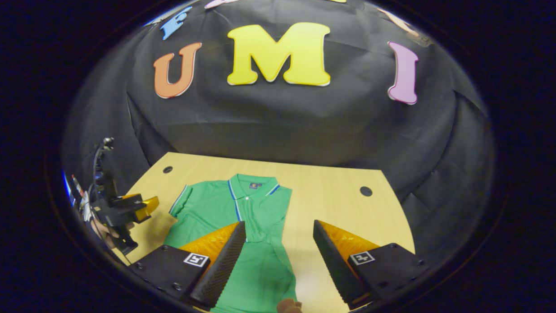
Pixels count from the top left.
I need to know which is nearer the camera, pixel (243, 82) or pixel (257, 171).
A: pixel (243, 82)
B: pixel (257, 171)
A
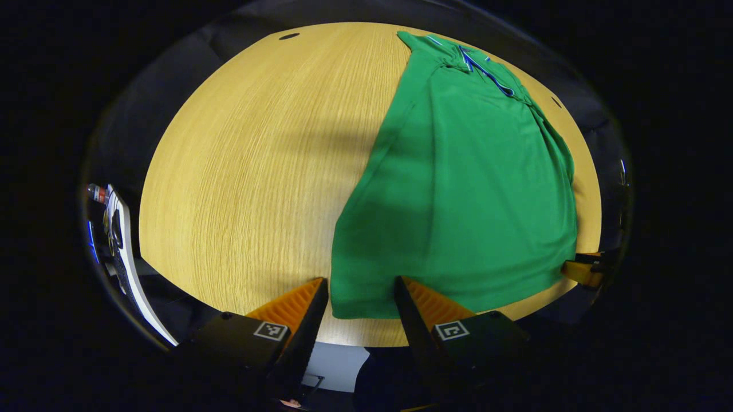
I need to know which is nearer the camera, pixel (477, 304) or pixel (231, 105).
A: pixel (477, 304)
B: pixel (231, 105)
A
